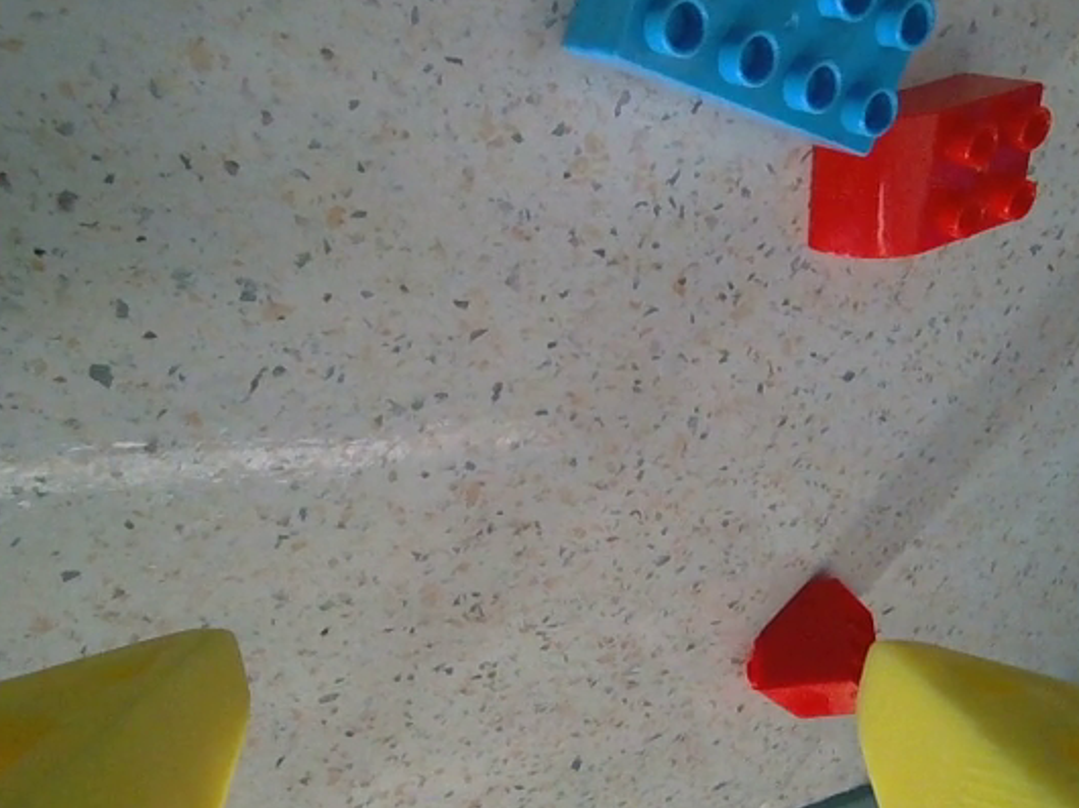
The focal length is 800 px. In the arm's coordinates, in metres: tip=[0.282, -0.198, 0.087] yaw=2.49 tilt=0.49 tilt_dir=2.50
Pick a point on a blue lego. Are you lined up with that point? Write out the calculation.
Blue lego: at (754, 13)
Where the gripper would land: (366, 406)
Error right in the picture ≈ 0.068 m
Error up in the picture ≈ 0.069 m
Picture right, in the arm's axes = (cos(yaw), sin(yaw)) = (cos(2.49), sin(2.49)) = (-0.795, 0.606)
Picture up, in the arm's axes = (-sin(yaw), cos(yaw)) = (-0.606, -0.795)
Move = error right × picture right + error up × picture up = 0.068 × (-0.795, 0.606) + 0.069 × (-0.606, -0.795) = (-0.096, -0.014) m
Target = tip + move = (0.282, -0.198) + (-0.096, -0.014) = (0.186, -0.212) m
Distance to move = √((-0.096)² + (-0.014)²) = 0.097 m
Lined up (within 0.02 m)? 0.097 ≥ 0.02, so no
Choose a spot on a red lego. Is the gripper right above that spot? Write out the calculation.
Red lego: at (917, 176)
Where the gripper would land: (366, 406)
Error right in the picture ≈ 0.117 m
Error up in the picture ≈ 0.036 m
Picture right, in the arm's axes = (cos(yaw), sin(yaw)) = (cos(2.49), sin(2.49)) = (-0.795, 0.606)
Picture up, in the arm's axes = (-sin(yaw), cos(yaw)) = (-0.606, -0.795)
Move = error right × picture right + error up × picture up = 0.117 × (-0.795, 0.606) + 0.036 × (-0.606, -0.795) = (-0.115, 0.042) m
Target = tip + move = (0.282, -0.198) + (-0.115, 0.042) = (0.167, -0.156) m
Distance to move = √((-0.115)² + 0.042²) = 0.122 m
Lined up (within 0.02 m)? 0.122 ≥ 0.02, so no
